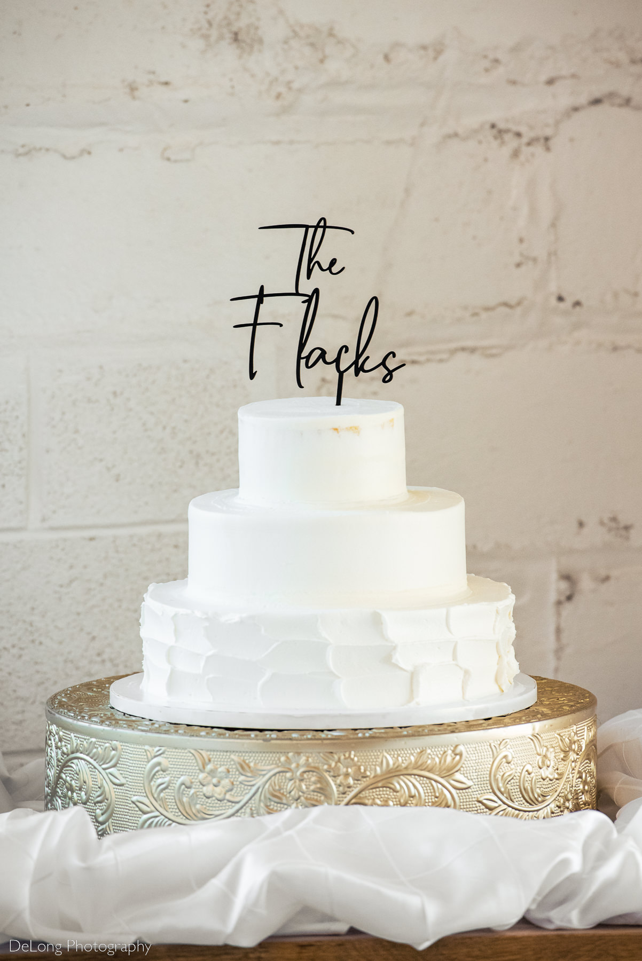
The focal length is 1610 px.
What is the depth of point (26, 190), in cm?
192.8
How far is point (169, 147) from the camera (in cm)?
195.4
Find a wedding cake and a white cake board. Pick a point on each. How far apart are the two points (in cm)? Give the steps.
Wedding cake: at (325, 584), depth ≈ 138.9 cm
White cake board: at (320, 720), depth ≈ 134.0 cm
Gap in the image plane ≈ 11.0 cm
Depth gap = 138.9 − 134.0 = 4.9 cm
Total distance = √(gap in the image plane² + depth gap²) = √(11.0² + 4.9²) = 12.0 cm
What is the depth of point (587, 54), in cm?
203.4
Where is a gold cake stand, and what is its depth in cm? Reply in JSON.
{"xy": [318, 762], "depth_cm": 131.6}
